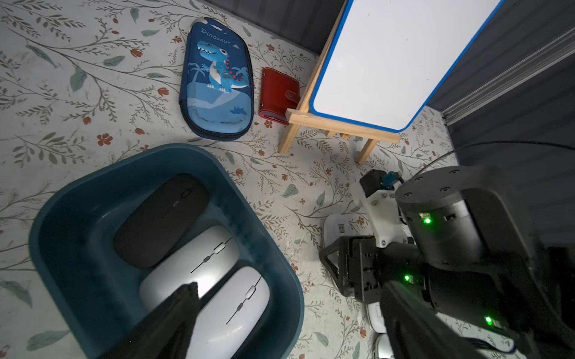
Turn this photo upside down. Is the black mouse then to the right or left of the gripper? Right
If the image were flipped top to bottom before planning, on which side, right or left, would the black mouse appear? Left
